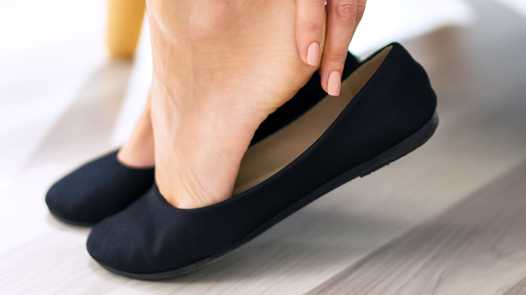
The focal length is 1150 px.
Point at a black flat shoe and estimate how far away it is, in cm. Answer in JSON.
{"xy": [280, 174], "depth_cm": 70.9}
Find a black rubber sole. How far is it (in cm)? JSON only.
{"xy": [304, 201], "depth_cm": 72.1}
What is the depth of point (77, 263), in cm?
74.1
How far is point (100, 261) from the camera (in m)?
0.721
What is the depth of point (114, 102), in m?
1.018
